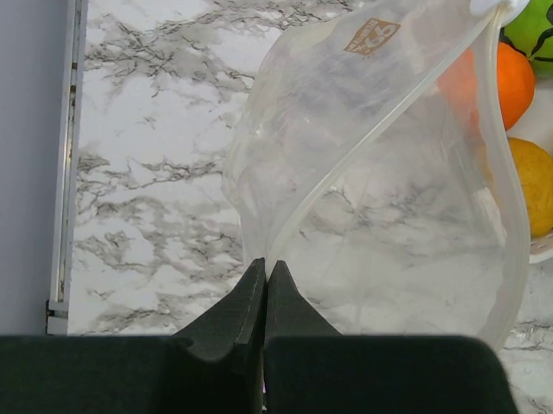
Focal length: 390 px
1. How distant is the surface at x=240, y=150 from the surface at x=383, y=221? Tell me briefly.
I'd say 158 millimetres.
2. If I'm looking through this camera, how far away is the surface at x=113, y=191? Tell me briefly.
Close to 440 millimetres.
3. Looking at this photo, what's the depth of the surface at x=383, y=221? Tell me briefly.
It's roughly 378 millimetres from the lens.
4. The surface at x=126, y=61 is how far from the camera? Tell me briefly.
Around 440 millimetres.
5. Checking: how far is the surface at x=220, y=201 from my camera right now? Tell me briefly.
About 414 millimetres.
